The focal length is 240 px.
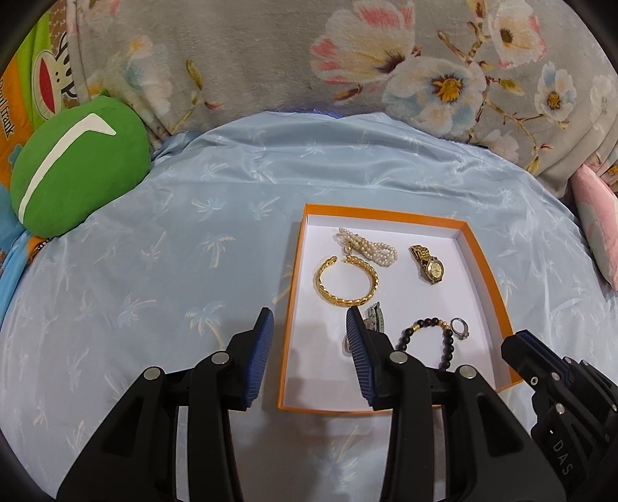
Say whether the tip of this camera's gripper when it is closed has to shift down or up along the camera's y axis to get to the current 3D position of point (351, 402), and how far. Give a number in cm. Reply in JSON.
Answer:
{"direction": "down", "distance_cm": 8.0}

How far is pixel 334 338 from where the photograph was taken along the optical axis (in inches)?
7.38

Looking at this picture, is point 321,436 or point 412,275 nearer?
point 321,436

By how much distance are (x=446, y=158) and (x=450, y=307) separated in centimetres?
27.7

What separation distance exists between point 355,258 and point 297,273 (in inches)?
2.65

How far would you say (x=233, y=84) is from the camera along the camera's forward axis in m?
0.344

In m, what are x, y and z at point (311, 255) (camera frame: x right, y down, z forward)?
(0.002, 0.006, 0.247)

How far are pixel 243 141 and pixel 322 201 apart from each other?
195 mm

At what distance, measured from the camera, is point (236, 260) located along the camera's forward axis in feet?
0.798

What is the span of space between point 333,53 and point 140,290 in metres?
0.445

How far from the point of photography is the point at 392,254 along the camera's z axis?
0.790 ft

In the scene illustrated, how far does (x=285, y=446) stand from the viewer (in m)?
0.124

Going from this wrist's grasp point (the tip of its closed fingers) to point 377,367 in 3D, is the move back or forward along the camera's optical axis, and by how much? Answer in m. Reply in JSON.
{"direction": "back", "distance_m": 0.057}

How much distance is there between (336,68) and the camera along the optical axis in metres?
0.321

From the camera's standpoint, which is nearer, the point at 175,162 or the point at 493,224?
the point at 493,224

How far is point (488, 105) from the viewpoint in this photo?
31.9 centimetres

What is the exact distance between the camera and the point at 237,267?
237mm

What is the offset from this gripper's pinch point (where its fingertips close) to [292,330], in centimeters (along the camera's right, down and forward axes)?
(-1.3, 3.2, 5.9)

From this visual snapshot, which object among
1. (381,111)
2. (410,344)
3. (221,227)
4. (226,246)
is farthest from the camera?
(381,111)

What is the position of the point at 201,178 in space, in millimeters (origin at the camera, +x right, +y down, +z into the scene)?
(-170, -113, 338)

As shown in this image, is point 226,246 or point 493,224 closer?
point 226,246

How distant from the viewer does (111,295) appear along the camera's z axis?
196mm

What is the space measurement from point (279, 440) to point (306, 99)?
0.486 m

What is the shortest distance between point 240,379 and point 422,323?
6.95 inches

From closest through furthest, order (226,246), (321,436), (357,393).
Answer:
(321,436) → (357,393) → (226,246)

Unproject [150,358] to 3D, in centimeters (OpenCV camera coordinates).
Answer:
(-14.0, 9.6, 15.9)

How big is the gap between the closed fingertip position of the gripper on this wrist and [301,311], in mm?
76
